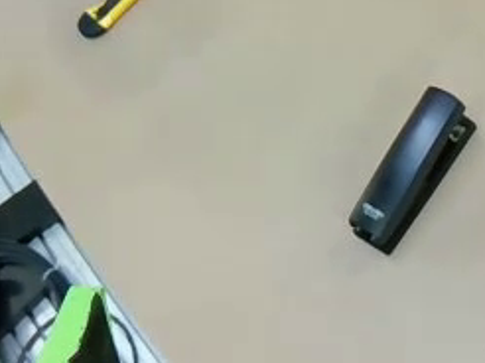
**What's the camera's distance to the black stapler seen at (x=413, y=166)?
Options: 0.34 m | 0.68 m | 0.24 m | 0.48 m**
0.48 m

**Figure out the length of the black stapler seen at (x=413, y=166).
Options: 0.12 m | 0.19 m**
0.12 m

